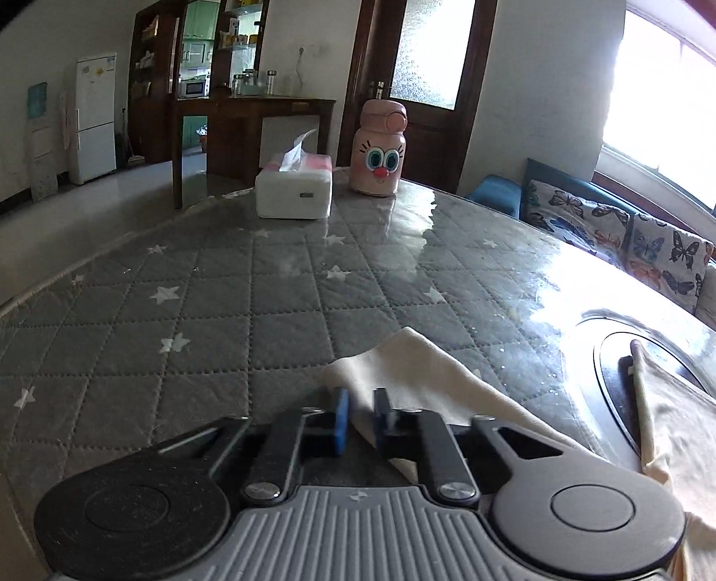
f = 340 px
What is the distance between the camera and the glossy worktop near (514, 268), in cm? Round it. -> Approx. 37 cm.
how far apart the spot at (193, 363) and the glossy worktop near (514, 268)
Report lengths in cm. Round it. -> Approx. 36 cm.
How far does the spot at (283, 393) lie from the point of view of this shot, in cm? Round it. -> Approx. 18 cm.
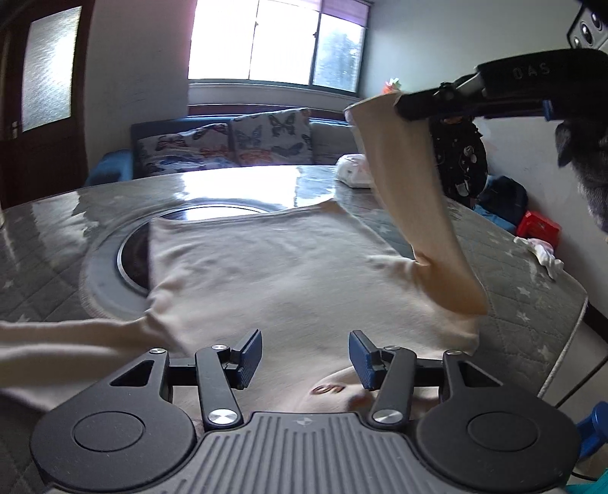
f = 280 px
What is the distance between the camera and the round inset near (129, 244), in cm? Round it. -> Approx. 31 cm.
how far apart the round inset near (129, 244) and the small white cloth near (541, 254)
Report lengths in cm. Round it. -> Approx. 68 cm.
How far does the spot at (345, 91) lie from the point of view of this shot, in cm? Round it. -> Approx. 289 cm.
